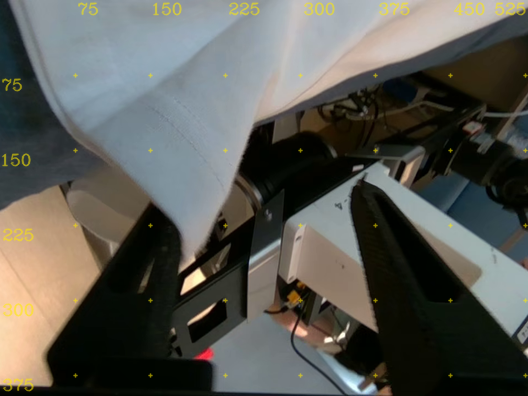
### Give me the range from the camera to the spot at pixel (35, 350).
That's 1161 millimetres.

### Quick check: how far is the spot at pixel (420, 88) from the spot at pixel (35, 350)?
Looks like 1713 millimetres.

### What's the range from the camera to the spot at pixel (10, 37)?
I'd say 115 millimetres.

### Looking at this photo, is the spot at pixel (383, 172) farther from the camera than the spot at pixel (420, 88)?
No.

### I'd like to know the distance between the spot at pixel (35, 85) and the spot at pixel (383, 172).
Estimated: 472 millimetres.

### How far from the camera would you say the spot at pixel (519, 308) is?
386 millimetres or so.

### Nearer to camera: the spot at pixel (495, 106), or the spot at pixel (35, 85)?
Closer: the spot at pixel (35, 85)

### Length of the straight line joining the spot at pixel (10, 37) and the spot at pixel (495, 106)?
Around 1474 millimetres, point to point.

